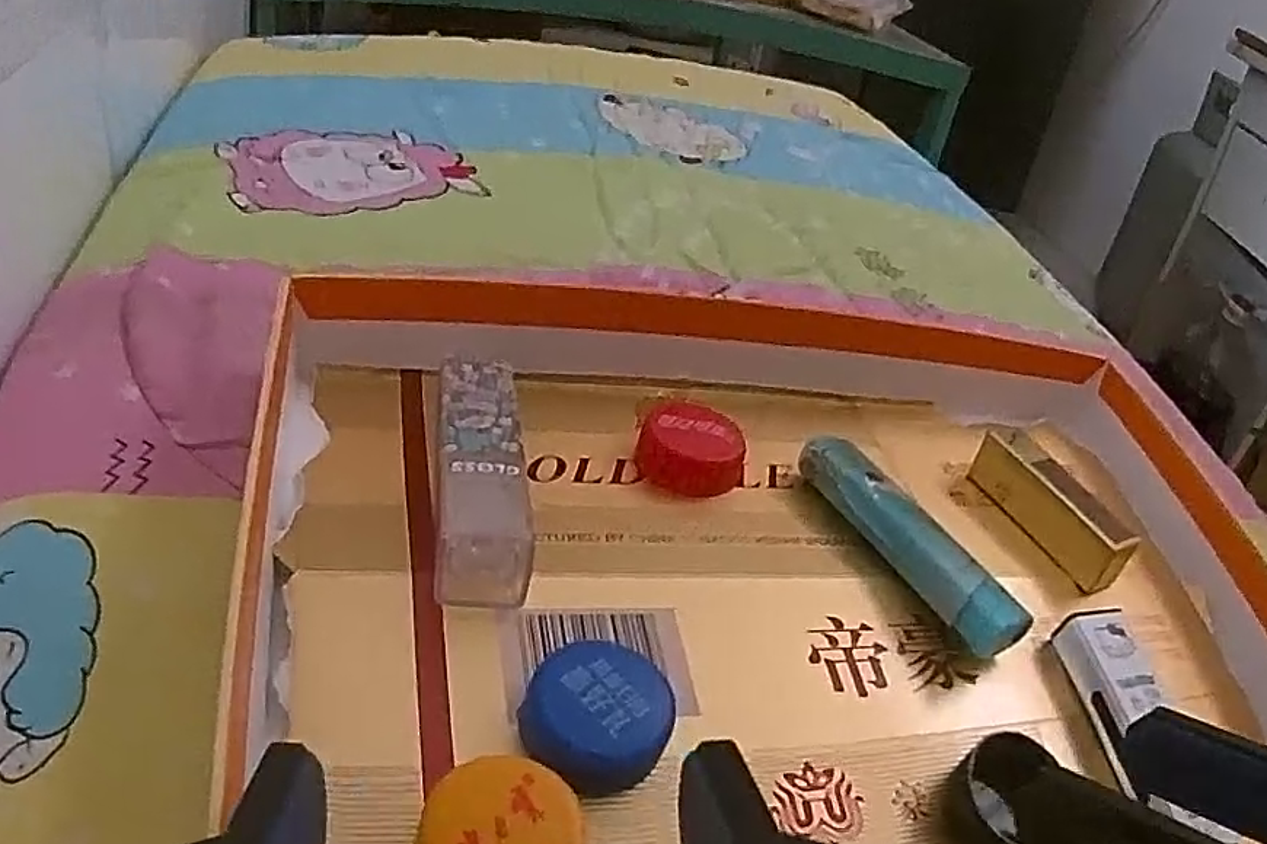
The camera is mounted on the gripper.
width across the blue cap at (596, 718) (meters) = 0.029
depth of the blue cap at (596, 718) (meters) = 0.166
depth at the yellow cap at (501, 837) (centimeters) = 15.0
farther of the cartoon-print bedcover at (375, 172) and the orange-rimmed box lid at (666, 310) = cartoon-print bedcover
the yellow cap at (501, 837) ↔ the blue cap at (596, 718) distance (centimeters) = 3.0
